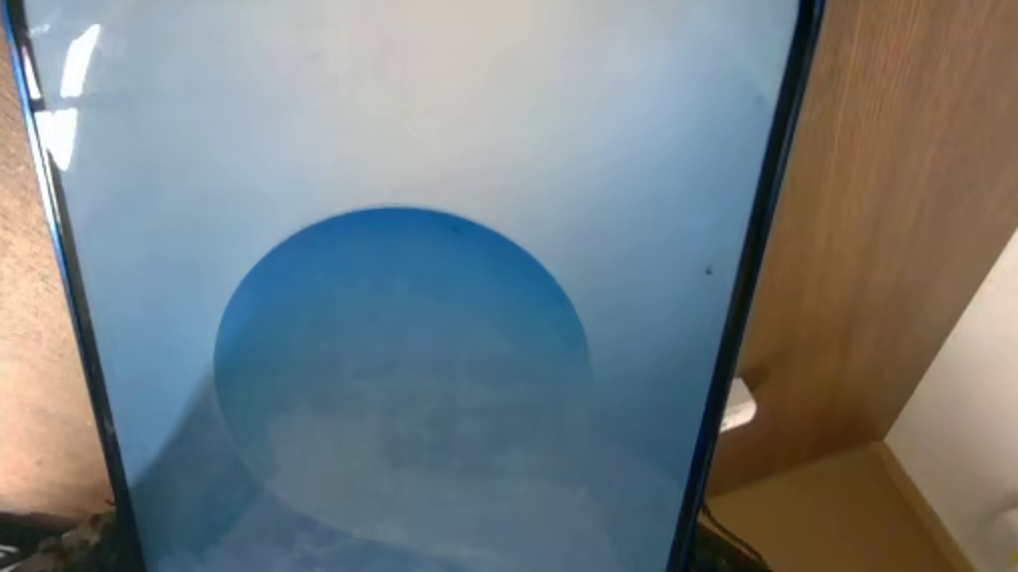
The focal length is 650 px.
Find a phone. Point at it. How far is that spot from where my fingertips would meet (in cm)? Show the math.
Where the fingertips would meet: pixel (410, 553), depth ≈ 9.5 cm
Phone: pixel (408, 169), depth ≈ 6.6 cm
Ahead = object depth − fingertip depth = 6.6 − 9.5 = -2.9 cm
Right of the fingertips ≈ 0.0 cm
Down from the fingertips ≈ -4.9 cm
Distance = √(ahead² + right² + down²) = √((-2.9)² + 0.0² + (-4.9)²) = 5.7 cm
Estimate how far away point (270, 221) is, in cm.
6.9
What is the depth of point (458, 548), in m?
0.086
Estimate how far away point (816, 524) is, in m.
0.825
